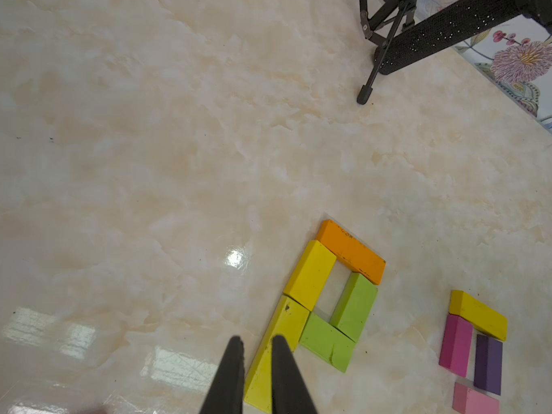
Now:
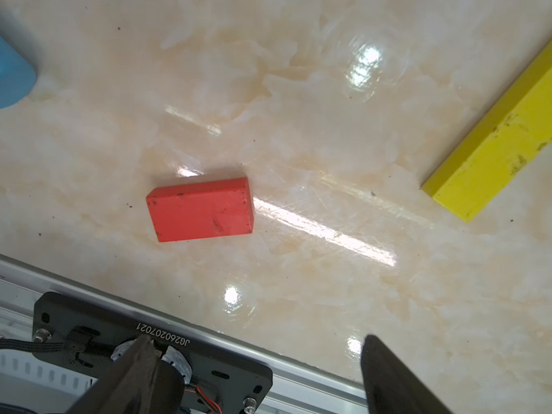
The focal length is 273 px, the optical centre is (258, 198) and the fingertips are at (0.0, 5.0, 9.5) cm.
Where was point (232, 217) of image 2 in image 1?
out of view
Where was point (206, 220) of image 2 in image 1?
out of view
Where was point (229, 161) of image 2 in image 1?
[92, 402]
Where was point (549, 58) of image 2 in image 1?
[280, 307]
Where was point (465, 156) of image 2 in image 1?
[256, 367]
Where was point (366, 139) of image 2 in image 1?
[197, 364]
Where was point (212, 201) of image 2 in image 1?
out of view
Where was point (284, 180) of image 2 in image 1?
[139, 410]
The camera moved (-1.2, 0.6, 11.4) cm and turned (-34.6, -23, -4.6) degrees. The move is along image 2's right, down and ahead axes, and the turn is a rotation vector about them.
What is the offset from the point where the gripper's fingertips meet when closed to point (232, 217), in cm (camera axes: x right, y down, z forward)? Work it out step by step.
Match in image 1: out of view, so can't triangulate
Depth ≈ 16.2 cm
Right of the camera = (x - centre x) · depth / focal length = (232 - 258) · 16.2 / 273 = -1.5 cm
Down from the camera = (y - centre y) · depth / focal length = (217 - 198) · 16.2 / 273 = 1.1 cm
Offset = (right, down, depth) - fingertips = (-1.5, 1.1, 16.2) - (0.0, 5.0, 9.5) = (-1.5, -3.9, 6.7) cm
Between the fingers? no
